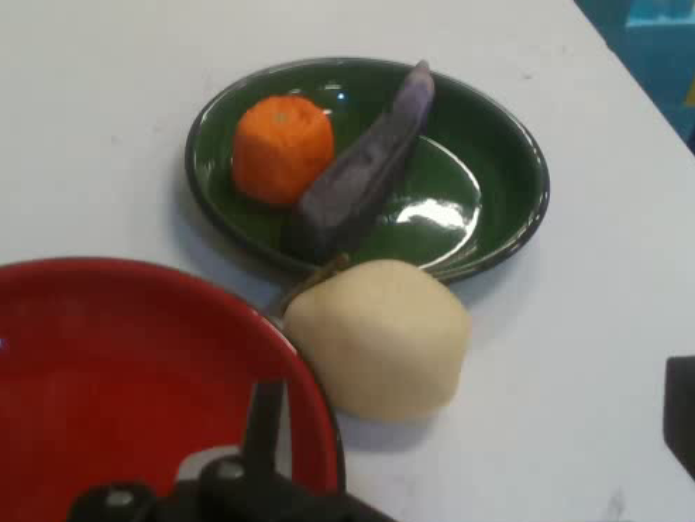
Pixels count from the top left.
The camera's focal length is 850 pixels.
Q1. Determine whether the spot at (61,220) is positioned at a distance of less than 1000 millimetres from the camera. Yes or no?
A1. yes

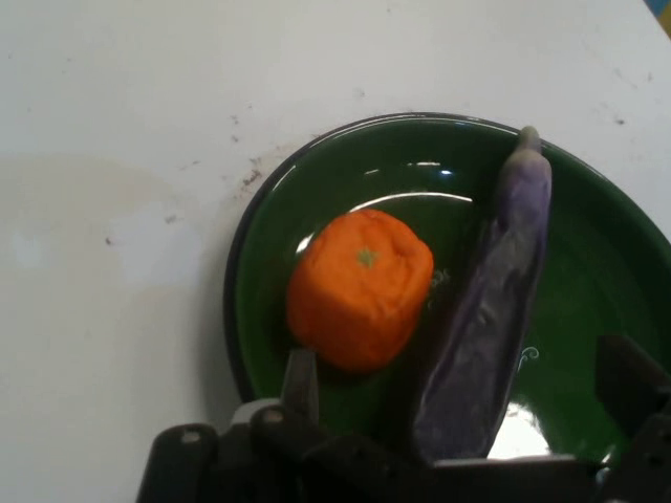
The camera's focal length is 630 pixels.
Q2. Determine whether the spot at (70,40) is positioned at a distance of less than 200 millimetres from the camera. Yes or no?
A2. no

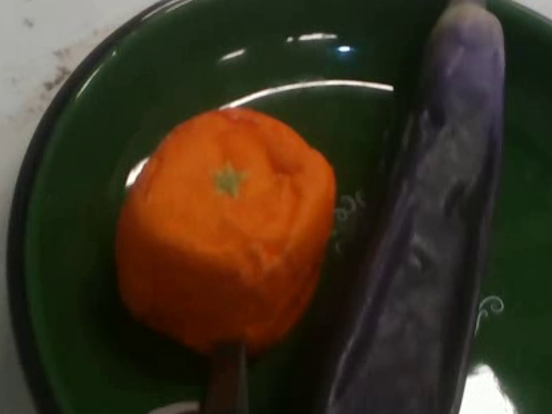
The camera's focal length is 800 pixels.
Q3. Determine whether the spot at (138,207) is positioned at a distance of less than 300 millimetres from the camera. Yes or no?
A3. yes

